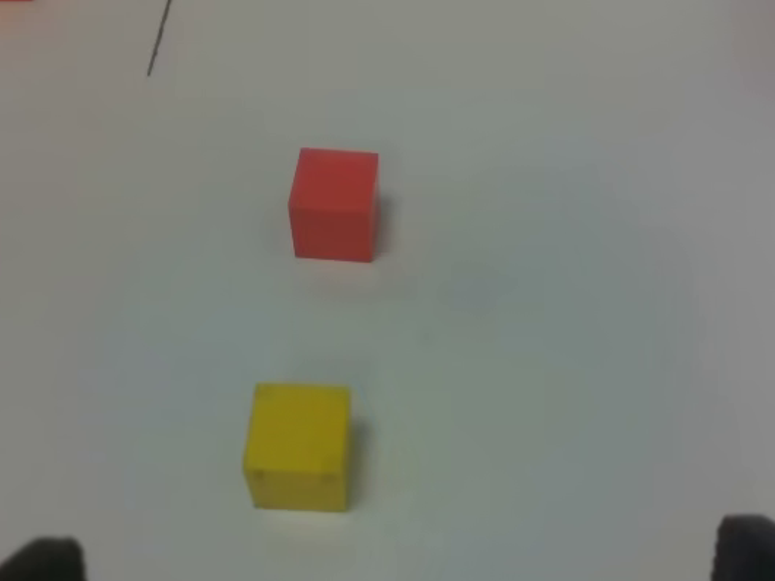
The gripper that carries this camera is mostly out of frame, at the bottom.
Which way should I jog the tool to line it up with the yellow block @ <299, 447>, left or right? Left.
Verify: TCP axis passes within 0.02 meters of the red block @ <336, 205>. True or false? False.
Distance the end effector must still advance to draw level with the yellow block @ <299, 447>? 8.6 inches.
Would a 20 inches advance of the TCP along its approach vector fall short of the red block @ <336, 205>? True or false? False.
